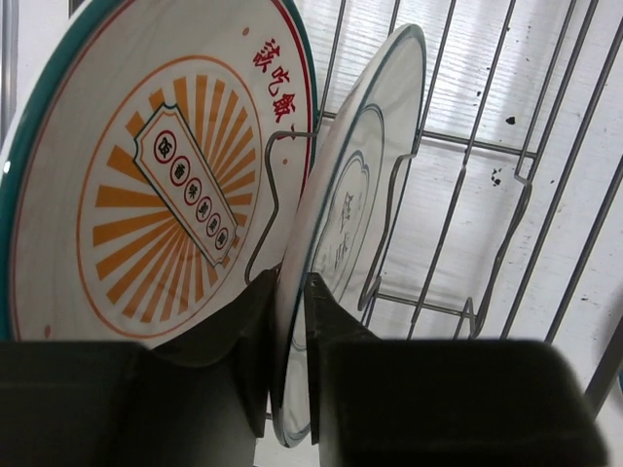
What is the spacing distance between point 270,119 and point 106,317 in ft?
0.399

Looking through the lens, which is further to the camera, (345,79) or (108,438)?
(345,79)

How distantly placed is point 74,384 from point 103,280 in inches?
4.45

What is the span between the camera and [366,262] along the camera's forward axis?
10.23 inches

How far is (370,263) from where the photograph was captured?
0.266 metres

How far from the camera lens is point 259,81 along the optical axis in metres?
0.182

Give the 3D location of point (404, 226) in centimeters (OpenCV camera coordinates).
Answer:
(7.0, -0.8, 26.8)

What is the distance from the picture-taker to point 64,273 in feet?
0.371

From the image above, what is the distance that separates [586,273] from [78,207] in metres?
0.302

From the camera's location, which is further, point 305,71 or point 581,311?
point 581,311

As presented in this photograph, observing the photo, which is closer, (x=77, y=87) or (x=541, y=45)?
(x=77, y=87)

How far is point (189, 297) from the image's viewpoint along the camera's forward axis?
18.9cm

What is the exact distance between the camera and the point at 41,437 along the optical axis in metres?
0.030

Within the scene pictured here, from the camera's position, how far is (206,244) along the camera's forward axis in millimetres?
190

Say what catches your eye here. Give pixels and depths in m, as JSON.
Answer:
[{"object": "prongs", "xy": [275, 195], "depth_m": 0.218}, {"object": "grey-ringed plate", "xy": [355, 185], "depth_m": 0.201}, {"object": "dish rack", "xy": [467, 144], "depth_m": 0.247}]

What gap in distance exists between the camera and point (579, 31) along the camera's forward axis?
8.69 inches

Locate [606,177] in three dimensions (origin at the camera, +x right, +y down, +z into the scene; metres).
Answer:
(0.194, -0.038, 0.242)

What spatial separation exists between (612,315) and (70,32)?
0.339m
